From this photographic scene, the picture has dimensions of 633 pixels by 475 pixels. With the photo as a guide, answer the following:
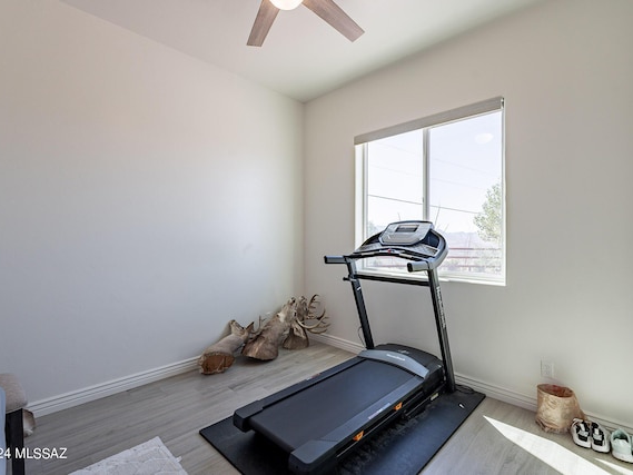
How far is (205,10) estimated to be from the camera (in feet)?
8.06

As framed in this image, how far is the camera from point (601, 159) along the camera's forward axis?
80.9 inches

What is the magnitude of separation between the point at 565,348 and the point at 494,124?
69.2 inches

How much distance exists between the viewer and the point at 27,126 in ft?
7.65

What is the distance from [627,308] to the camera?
1.97 m

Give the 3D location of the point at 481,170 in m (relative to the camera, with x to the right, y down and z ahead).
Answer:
(1.39, -0.56, 2.69)

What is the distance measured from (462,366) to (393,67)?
283 cm

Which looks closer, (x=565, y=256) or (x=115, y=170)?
(x=565, y=256)

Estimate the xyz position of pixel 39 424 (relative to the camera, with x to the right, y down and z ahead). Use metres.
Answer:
(-1.86, 1.26, 2.24)

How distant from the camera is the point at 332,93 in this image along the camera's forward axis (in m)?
3.80

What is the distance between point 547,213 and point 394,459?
1918 millimetres

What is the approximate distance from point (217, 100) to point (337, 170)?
145 cm

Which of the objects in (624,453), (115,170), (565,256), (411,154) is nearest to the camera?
(624,453)

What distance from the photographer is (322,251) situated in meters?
3.91

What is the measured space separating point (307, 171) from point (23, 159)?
264 centimetres

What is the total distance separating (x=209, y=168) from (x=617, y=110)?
3238mm

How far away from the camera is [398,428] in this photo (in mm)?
2096

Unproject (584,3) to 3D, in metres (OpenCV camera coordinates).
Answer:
(1.79, -1.56, 2.12)

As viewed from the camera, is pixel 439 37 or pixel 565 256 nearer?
pixel 565 256

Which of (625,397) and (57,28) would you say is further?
(57,28)

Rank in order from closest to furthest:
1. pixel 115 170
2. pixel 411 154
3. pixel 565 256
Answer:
pixel 565 256, pixel 115 170, pixel 411 154

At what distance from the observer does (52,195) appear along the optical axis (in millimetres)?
2432

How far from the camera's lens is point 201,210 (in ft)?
10.6
